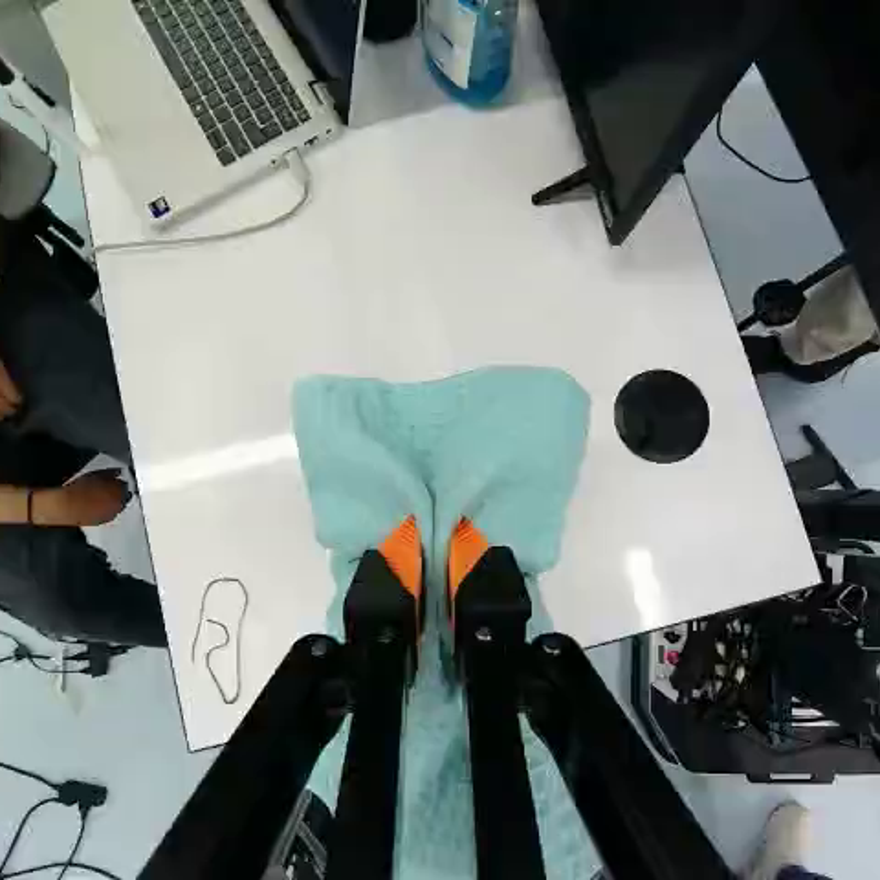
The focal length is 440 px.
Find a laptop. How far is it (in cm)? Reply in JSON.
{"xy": [200, 90], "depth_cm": 44.1}
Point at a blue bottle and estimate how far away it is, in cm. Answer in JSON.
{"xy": [470, 35], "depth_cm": 37.5}
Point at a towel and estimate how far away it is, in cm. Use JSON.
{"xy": [484, 444], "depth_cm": 21.7}
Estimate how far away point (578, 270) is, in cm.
42.6
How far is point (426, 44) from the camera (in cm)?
42.9
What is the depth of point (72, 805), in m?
1.120
